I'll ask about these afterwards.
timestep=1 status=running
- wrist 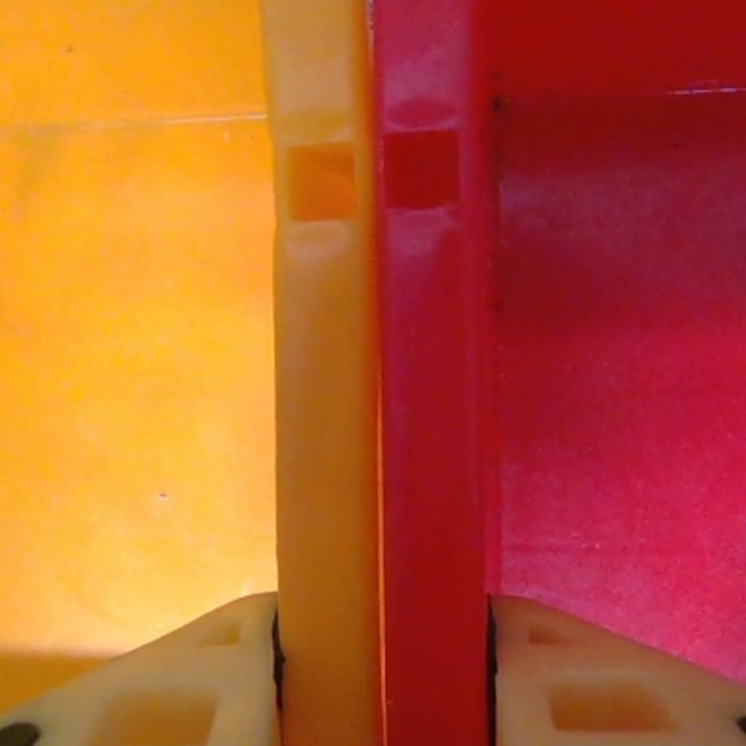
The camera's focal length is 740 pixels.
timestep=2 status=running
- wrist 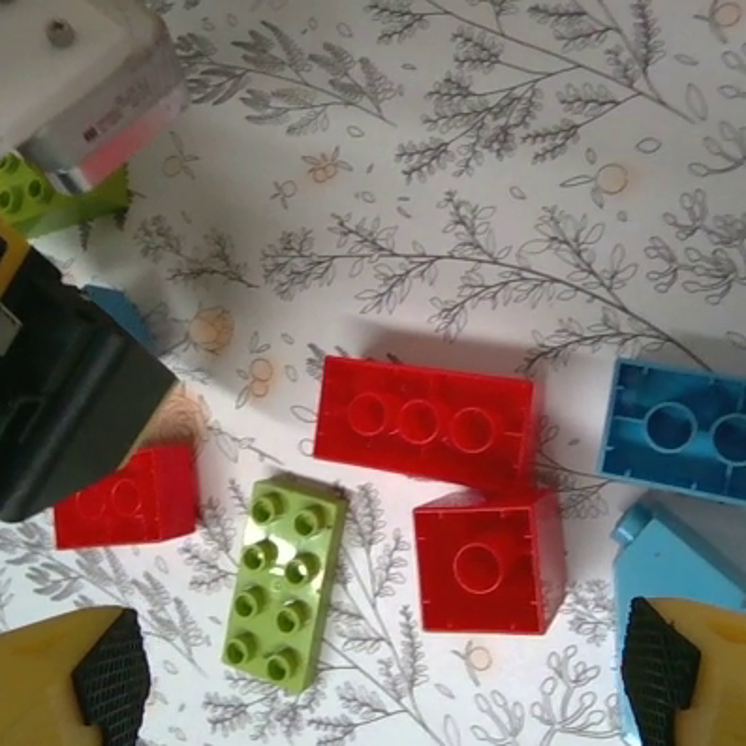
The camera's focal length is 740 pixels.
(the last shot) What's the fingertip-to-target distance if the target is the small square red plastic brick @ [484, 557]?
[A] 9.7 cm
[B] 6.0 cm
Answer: A
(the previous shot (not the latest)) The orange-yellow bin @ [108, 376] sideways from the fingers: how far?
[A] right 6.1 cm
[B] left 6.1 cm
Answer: B
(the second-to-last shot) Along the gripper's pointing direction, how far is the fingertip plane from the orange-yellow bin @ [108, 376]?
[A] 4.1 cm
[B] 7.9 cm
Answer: B
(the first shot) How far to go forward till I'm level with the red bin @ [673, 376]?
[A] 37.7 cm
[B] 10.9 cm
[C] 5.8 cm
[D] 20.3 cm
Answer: C
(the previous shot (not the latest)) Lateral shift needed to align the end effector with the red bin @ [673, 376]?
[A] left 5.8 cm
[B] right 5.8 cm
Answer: B
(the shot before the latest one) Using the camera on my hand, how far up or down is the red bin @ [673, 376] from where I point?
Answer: Up 0.7 cm.
